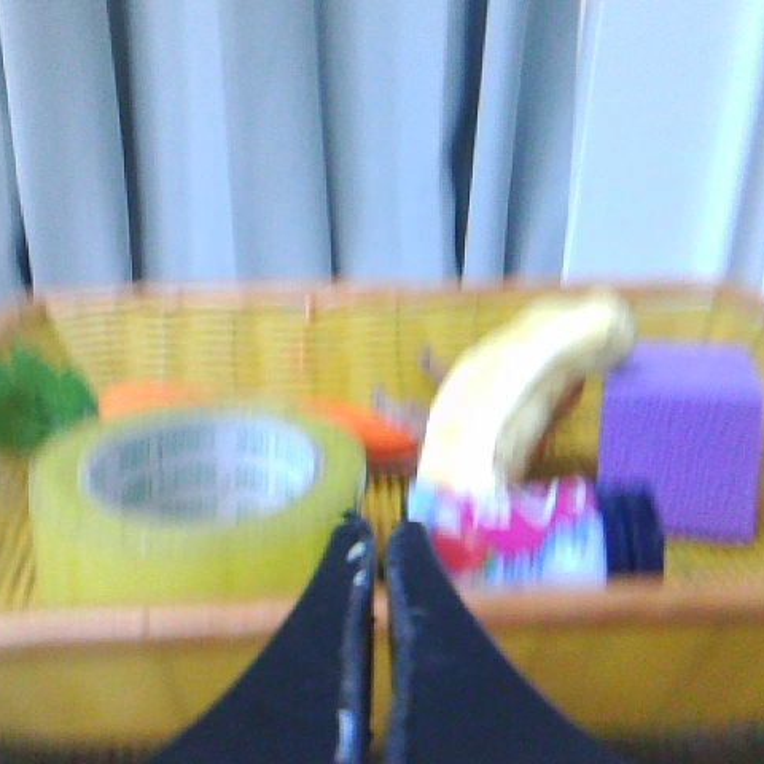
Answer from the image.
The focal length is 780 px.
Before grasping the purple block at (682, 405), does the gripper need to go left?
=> no
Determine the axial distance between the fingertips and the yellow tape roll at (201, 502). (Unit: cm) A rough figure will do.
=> approximately 18 centimetres
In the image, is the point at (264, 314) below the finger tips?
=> no
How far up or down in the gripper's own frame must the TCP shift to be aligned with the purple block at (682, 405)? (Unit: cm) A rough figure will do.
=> down 5 centimetres
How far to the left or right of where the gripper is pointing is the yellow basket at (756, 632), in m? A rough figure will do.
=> right 0.09 metres
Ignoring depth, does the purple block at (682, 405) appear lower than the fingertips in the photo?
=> no
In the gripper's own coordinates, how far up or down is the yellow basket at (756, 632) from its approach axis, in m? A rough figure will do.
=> down 0.05 metres
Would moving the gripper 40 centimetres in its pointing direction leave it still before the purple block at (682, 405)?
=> no
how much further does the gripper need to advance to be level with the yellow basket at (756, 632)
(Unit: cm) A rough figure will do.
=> approximately 5 centimetres
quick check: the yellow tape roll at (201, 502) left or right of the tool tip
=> left
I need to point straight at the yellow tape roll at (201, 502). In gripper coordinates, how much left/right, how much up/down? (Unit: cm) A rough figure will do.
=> left 7 centimetres, down 9 centimetres
